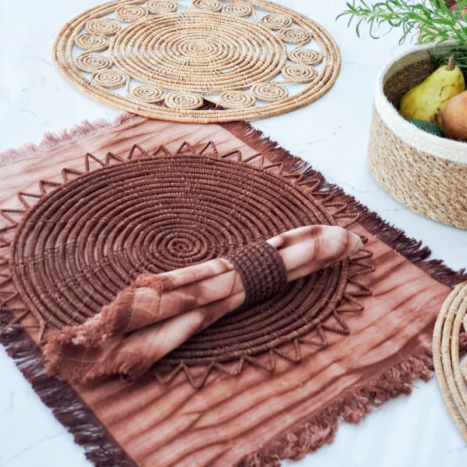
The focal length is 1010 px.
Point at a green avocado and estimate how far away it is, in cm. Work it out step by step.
Location: (428, 127)
Edge pixels: (408, 120), (443, 135)
Apparent span = √((443 − 408)² + (135 − 120)²) = 38 px
Physical span ≈ 4.0 cm
Distance = focal length × physical span / apparent span = 1010 × 4.0 / 38 = 106.3 cm
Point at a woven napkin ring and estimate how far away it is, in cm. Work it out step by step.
Location: (259, 271)
Edge pixels: (250, 243), (268, 298)
Apparent span = √((268 − 250)² + (298 − 243)²) = 58 px
Physical span ≈ 5.4 cm
Distance = focal length × physical span / apparent span = 1010 × 5.4 / 58 = 94.0 cm
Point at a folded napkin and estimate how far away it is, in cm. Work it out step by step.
Location: (189, 302)
Edge pixels: (46, 368), (350, 232)
Apparent span = √((350 − 46)² + (368 − 232)²) = 333 px
Physical span ≈ 29.5 cm
Distance = focal length × physical span / apparent span = 1010 × 29.5 / 333 = 89.5 cm
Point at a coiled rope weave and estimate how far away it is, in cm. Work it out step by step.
Location: (173, 237)
Edge pixels: (16, 228), (372, 269)
Apparent span = √((372 − 16)² + (269 − 228)²) = 358 px
Physical span ≈ 35.9 cm
Distance = focal length × physical span / apparent span = 1010 × 35.9 / 358 = 101.3 cm
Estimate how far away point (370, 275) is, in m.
1.012
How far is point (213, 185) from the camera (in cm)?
109.1
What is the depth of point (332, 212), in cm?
108.4
